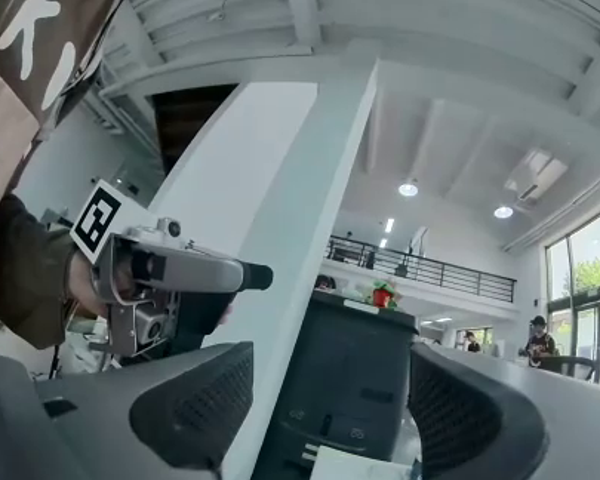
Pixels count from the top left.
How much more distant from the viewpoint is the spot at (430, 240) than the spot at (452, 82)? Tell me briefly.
By about 528 cm.
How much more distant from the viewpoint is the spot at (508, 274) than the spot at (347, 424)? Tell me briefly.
By about 464 cm.
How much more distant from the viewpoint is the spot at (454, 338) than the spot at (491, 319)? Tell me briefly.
By about 122 cm.
